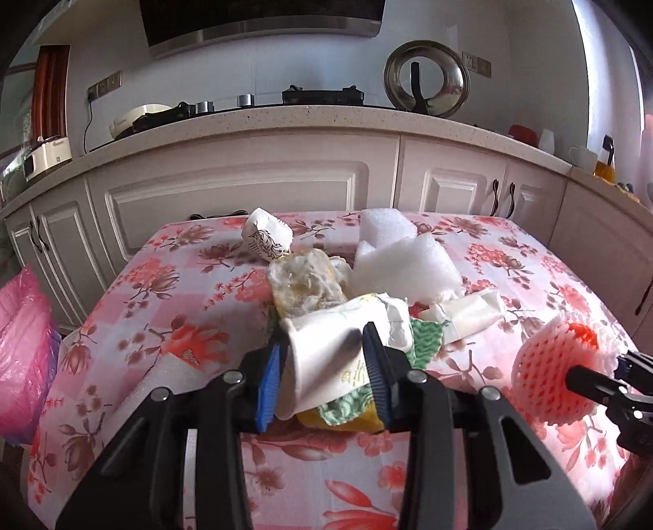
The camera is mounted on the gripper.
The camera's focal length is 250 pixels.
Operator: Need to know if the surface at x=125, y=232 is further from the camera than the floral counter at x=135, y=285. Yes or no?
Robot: yes
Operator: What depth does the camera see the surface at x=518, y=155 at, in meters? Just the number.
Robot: 0.410
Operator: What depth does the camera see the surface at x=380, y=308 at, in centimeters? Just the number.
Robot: 14.0
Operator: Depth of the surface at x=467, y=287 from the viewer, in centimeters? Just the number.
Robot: 27.9
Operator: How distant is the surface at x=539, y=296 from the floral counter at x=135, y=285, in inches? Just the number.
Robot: 22.2
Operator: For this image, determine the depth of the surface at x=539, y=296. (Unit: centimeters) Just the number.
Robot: 25.9
